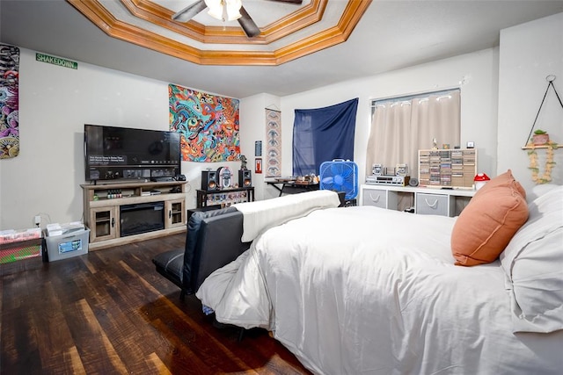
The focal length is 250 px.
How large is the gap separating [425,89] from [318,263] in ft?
10.7

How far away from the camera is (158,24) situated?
267 cm

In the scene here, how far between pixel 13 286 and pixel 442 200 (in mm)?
4256

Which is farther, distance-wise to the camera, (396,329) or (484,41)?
(484,41)

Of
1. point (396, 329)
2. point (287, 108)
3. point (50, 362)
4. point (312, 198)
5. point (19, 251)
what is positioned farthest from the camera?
point (287, 108)

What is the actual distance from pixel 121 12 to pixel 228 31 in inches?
42.3

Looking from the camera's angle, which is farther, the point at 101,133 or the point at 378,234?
the point at 101,133

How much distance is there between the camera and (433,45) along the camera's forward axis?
2.89m

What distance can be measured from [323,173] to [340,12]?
1759mm

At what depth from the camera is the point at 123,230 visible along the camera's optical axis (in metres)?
3.42

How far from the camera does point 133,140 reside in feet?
11.7

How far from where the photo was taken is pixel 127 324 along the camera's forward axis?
1655 mm

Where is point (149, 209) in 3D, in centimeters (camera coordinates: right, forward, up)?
(-189, 365, -32)

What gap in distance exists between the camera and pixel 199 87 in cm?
434

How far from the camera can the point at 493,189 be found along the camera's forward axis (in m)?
1.24

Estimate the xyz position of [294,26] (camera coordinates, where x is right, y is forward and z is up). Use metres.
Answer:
(0.14, 2.77, 1.76)

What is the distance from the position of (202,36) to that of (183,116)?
160cm

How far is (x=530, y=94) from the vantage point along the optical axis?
8.02ft

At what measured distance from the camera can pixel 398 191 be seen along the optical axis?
11.2 feet

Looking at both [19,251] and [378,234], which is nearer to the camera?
[378,234]

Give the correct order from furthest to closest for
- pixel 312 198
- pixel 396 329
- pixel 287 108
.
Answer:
pixel 287 108 > pixel 312 198 > pixel 396 329

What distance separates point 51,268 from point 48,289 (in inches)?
22.4

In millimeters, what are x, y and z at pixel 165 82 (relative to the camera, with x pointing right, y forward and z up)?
(-1862, 4082, 1699)
